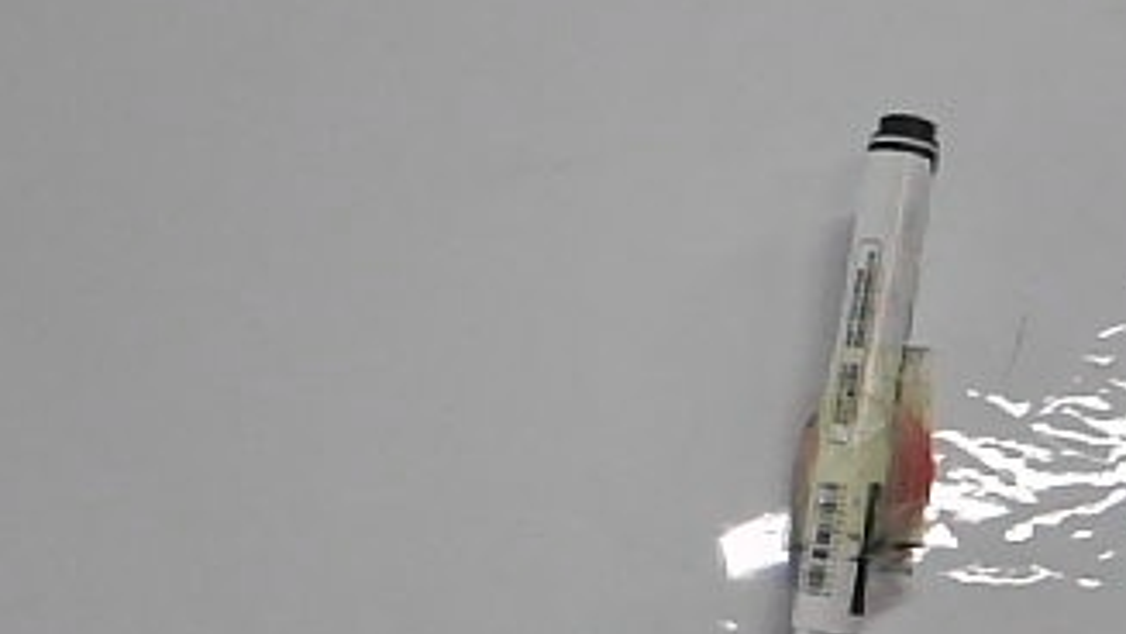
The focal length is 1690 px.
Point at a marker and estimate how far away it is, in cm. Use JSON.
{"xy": [841, 501], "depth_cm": 35.6}
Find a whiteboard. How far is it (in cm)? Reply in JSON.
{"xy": [284, 111], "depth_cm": 37.8}
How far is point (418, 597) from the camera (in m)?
0.36
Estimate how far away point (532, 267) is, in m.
0.38
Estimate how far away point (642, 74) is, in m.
0.39
